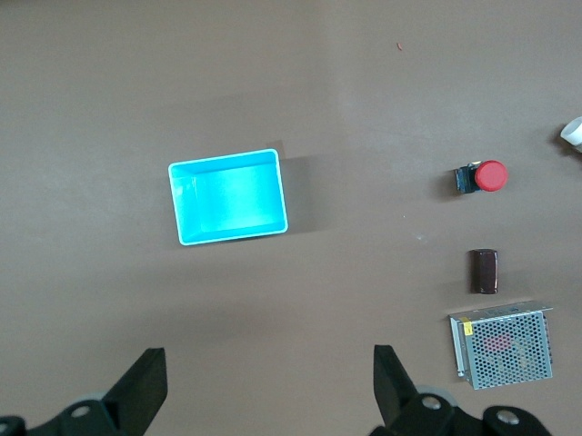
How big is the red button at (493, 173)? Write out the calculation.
Actual span ≈ 3.9 cm
Edge pixels: (480, 187), (502, 164)
Apparent span = sqrt((502 - 480)^2 + (187 - 164)^2) = 32 px
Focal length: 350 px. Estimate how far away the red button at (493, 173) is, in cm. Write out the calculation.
Depth = focal length * actual span / apparent span = 350 * 3.9 / 32 = 42.7 cm
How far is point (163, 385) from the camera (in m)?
0.15
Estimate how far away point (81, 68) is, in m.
0.52
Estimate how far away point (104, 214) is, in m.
0.53
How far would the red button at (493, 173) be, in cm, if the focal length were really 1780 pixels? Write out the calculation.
Depth = focal length * actual span / apparent span = 1780 * 3.9 / 32 = 216.9 cm
